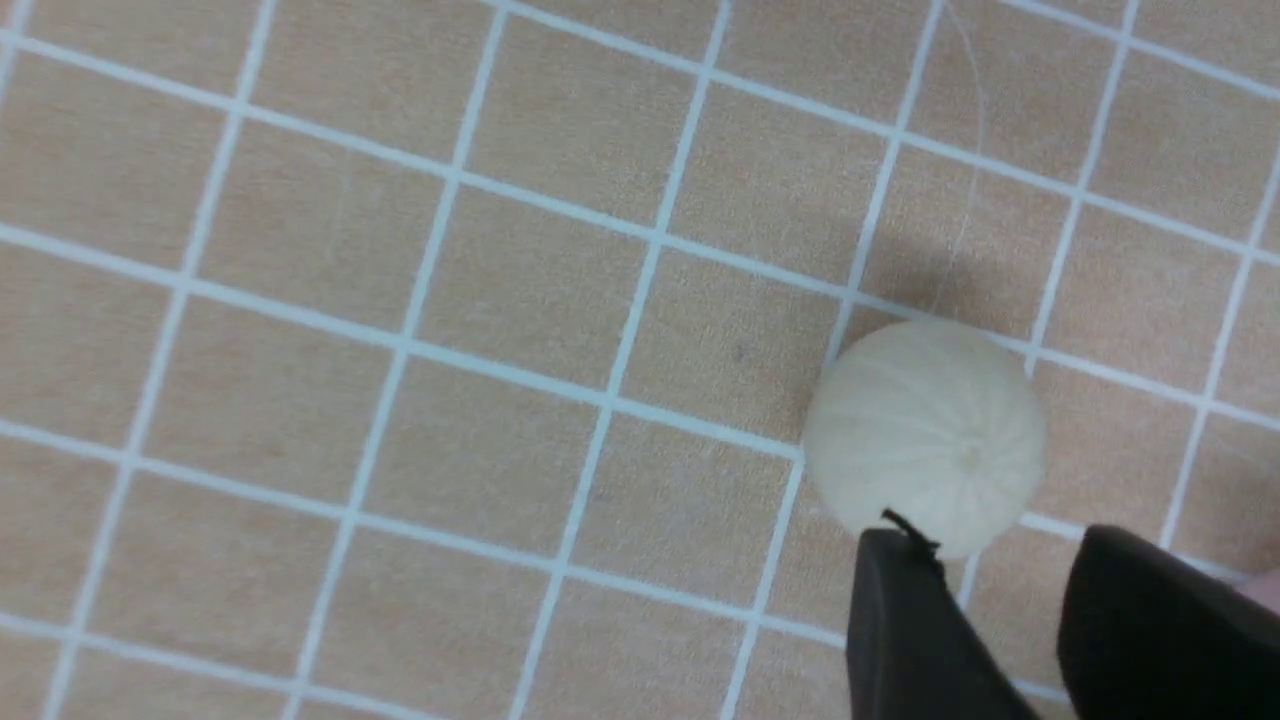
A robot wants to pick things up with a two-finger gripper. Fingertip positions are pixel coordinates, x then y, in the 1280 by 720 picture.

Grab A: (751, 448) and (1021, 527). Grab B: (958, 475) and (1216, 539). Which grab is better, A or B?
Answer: A

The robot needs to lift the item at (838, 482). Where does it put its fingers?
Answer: [[877, 580], [931, 275]]

